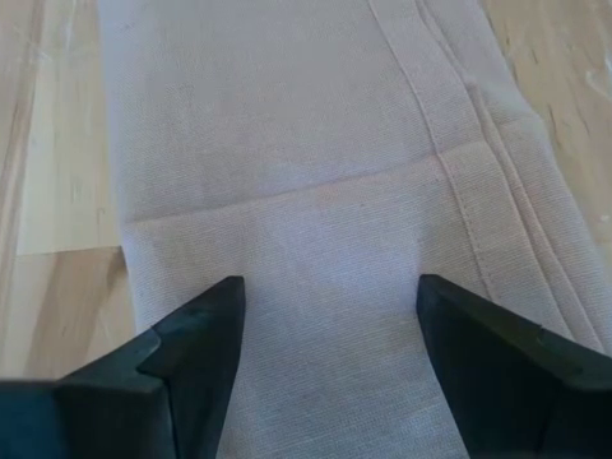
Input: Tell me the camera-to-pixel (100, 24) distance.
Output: It's about 5.6 in away.
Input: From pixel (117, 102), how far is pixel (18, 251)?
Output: Just about 2.2 in.
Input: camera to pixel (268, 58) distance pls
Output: Approximately 5.3 in.
